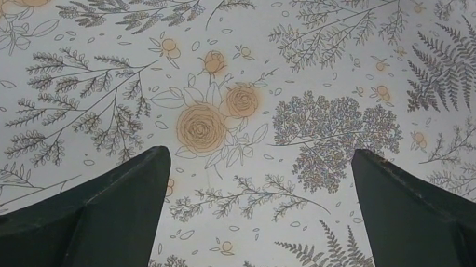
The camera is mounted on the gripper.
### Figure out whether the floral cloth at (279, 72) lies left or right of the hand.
Right

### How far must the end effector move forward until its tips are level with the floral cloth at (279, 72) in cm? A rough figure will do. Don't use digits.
Fifteen centimetres

